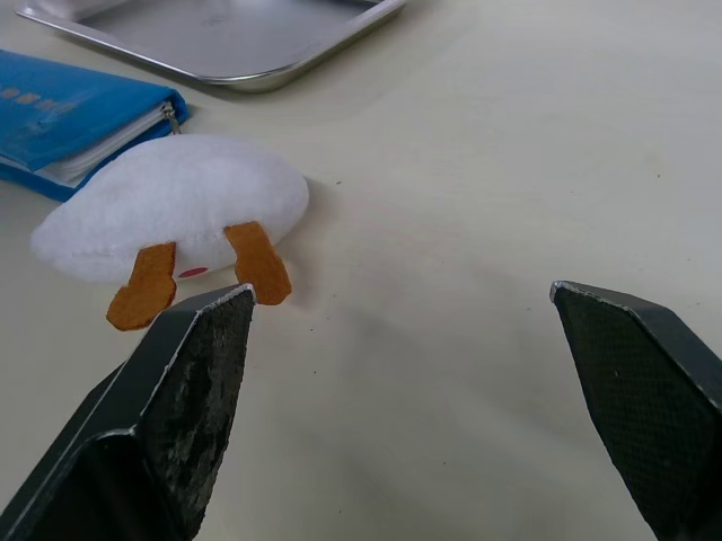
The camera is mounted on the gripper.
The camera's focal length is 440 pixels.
**What's the z-distance of the spot at (243, 198) from the camera? Reply in plain English.**
15.3 centimeters from the camera.

**For the log: distance between the spot at (345, 192) and the spot at (385, 76)? Reply in plain English.**
About 9.9 centimeters, straight-line.

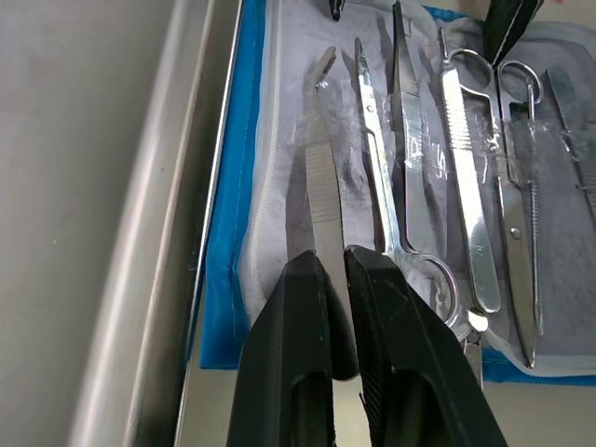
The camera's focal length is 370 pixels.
**What's the z-distance of the spot at (272, 131) from the camera? Reply in plain English.**
12.3 centimeters from the camera.

**For the log: distance between the spot at (387, 319) and the spot at (250, 121)? Reply in plain English.**
About 8.4 centimeters, straight-line.

